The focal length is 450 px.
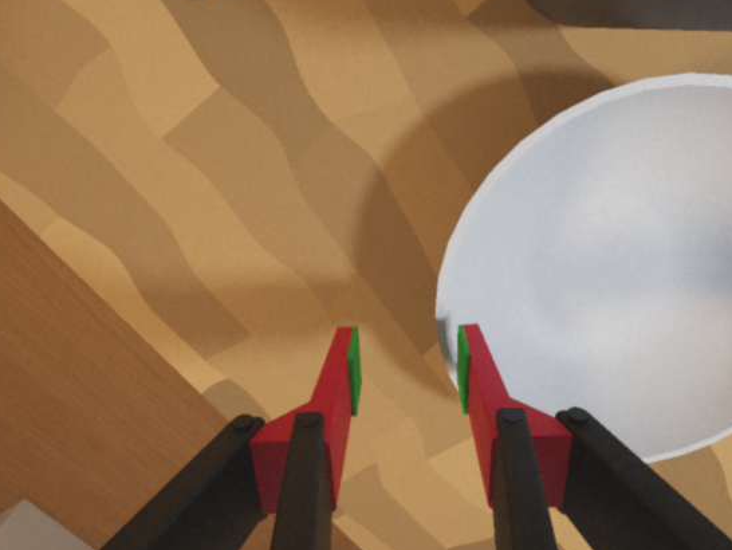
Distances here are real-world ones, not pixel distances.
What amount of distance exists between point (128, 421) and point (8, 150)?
1231 millimetres

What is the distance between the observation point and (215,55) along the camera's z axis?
16.4 cm

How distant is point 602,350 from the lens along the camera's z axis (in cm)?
19.4

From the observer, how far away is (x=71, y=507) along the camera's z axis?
136.4 cm

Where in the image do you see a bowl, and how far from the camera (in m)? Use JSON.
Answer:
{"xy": [661, 258], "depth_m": 0.178}

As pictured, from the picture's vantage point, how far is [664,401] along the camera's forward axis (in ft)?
0.595

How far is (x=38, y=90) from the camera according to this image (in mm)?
173

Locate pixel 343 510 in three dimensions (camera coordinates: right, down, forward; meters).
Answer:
(-0.011, 0.127, 0.248)

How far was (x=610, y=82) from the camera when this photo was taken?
0.517ft

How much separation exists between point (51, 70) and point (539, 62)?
17.6 cm

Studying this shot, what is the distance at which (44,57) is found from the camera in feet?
0.552

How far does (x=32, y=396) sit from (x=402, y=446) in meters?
1.321

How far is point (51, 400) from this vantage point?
121.8cm

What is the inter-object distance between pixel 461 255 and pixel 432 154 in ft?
0.142

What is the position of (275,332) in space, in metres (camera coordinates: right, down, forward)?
(-0.040, 0.025, 0.207)
